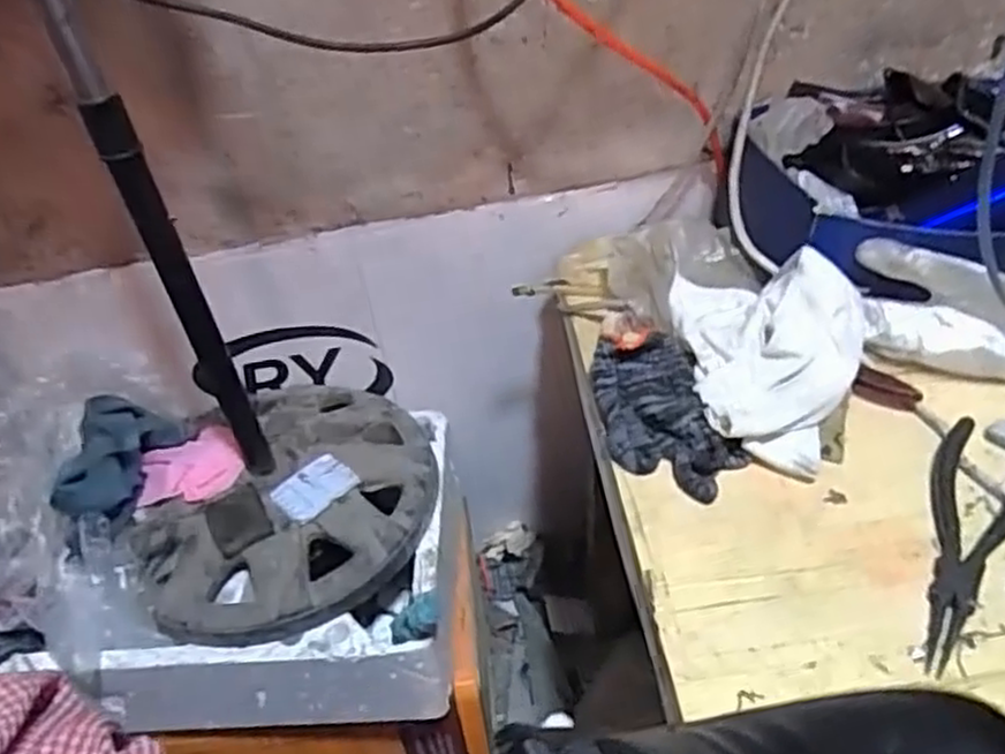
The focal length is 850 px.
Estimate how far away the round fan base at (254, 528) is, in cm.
77.4
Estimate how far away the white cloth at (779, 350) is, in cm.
62.0
